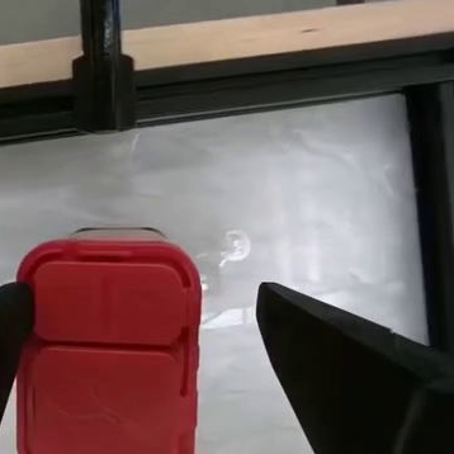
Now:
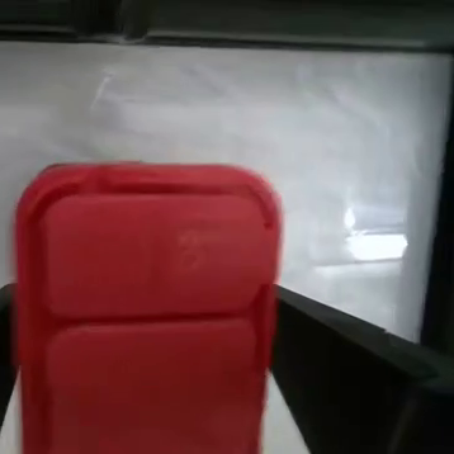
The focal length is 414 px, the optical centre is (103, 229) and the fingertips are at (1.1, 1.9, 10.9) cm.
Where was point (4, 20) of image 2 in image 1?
[31, 129]
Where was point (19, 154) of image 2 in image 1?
[54, 222]
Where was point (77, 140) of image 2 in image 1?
[99, 206]
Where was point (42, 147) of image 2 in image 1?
[72, 215]
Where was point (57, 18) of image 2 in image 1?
[65, 124]
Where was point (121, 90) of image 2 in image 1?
[130, 164]
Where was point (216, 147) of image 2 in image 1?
[210, 198]
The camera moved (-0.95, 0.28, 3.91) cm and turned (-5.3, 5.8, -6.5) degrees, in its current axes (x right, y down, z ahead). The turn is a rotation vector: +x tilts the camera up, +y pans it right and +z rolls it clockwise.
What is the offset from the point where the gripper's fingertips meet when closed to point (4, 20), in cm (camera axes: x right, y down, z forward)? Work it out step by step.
Same point in image 1: (31, 129)
Lens distortion: small
Without the rotation = (31, 129) rotated by (5.3, -5.8, 6.5) degrees = (-1, 74)
Shift in y = 74 − 20 = 54 px
Pixels from centre = 74 − 229 = -155 px
Depth = (focal length × move down − pixels from centre × move ahead) ÷ shift = (414 × 0.28 − (-155) × 3.91) ÷ 54 = (115.92 − (-606.05)) ÷ 54 = 721.97 ÷ 54 = 13.4 cm
Right of the camera = (x − centre x) × depth ÷ focal length = (4 − 103) × 13.4 ÷ 414 = -3.2 cm
Down from the camera = (y − centre y) × depth ÷ focal length = (20 − 229) × 13.4 ÷ 414 = -6.8 cm
Offset = (right, down, depth) − fingertips = (-3.2, -6.8, 13.4) − (1.1, 1.9, 10.9) = (-4.3, -8.7, 2.5) cm
Is that point where the fingertips would close? no
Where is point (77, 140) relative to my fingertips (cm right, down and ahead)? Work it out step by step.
Same point in image 1: (99, 206)
Lens distortion: small
Without the rotation = (99, 206) rotated by (5.3, -5.8, 6.5) degrees = (62, 164)
Shift in y = 164 − 140 = 24 px
Pixels from centre = 164 − 229 = -65 px
Depth = (focal length × move down − pixels from centre × move ahead) ÷ shift = (414 × 0.28 − (-65) × 3.91) ÷ 24 = (115.92 − (-254.15)) ÷ 24 = 370.07 ÷ 24 = 15.4 cm
Right of the camera = (x − centre x) × depth ÷ focal length = (77 − 103) × 15.4 ÷ 414 = -1.0 cm
Down from the camera = (y − centre y) × depth ÷ focal length = (140 − 229) × 15.4 ÷ 414 = -3.3 cm
Offset = (right, down, depth) − fingertips = (-1.0, -3.3, 15.4) − (1.1, 1.9, 10.9) = (-2.1, -5.2, 4.5) cm
Is that point where the fingertips would close? no
